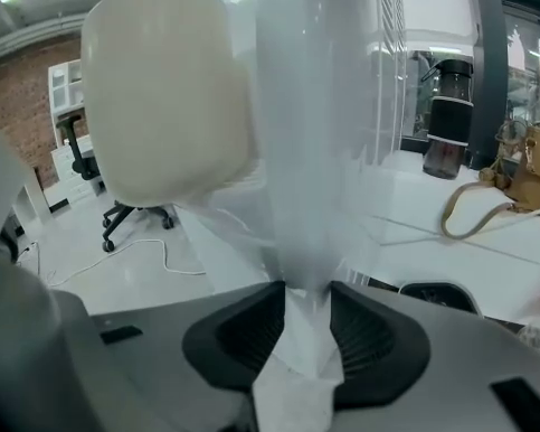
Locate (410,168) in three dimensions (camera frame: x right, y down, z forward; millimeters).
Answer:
(296, -97, 270)

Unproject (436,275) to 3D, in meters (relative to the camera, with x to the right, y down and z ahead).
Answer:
(0.360, 0.149, 0.258)

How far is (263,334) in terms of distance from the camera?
3.46 inches

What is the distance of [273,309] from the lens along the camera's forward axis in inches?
3.81

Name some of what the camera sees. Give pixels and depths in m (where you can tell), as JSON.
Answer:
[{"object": "tan bag", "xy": [522, 177]}, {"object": "red-brown brick wall", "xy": [30, 88]}, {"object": "dark bottle", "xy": [448, 131], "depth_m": 0.189}, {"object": "white counter", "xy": [472, 255]}, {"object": "cabinet door", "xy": [312, 131]}]

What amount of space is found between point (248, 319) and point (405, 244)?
1.227 ft

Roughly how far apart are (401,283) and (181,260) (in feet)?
2.651

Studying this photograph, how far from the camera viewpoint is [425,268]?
10.81 inches

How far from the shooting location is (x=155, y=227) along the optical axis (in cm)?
98.6

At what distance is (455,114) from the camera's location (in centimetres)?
16.4

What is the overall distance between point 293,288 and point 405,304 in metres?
0.068

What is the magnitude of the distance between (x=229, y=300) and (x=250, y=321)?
0.047 ft

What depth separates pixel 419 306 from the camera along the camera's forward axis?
0.054 meters

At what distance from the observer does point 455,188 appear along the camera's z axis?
191 mm

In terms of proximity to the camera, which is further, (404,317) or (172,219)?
(172,219)

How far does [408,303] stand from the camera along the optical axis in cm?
5.8
